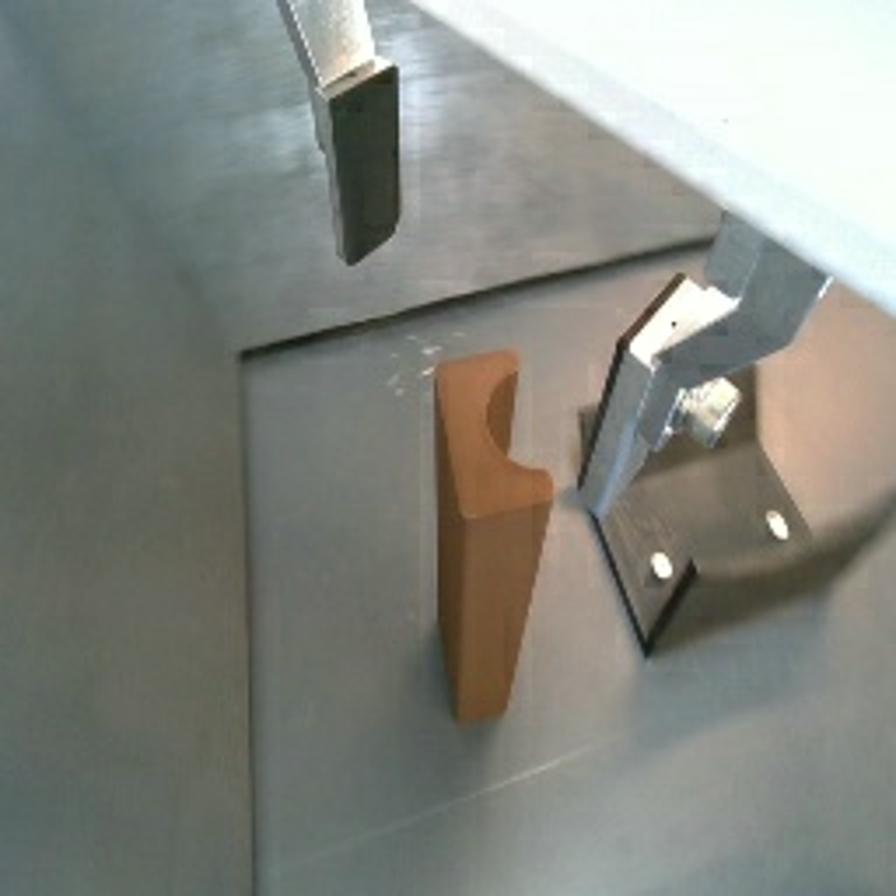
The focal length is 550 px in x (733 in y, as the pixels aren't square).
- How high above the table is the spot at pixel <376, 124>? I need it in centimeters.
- 21.8 centimeters
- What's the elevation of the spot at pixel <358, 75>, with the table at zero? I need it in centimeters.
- 22.7 centimeters
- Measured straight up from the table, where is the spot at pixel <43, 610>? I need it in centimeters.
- 8.1 centimeters
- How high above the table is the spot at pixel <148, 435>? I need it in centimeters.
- 5.3 centimeters
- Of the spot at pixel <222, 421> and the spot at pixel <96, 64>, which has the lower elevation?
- the spot at pixel <222, 421>
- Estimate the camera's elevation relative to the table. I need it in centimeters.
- 28.6 centimeters
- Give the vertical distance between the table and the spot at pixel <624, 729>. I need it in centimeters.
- 0.0 centimeters
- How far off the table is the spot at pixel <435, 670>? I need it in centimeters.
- 0.0 centimeters
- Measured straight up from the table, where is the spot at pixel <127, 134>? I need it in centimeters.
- 9.2 centimeters
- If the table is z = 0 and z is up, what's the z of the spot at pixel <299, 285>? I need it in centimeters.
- 2.8 centimeters
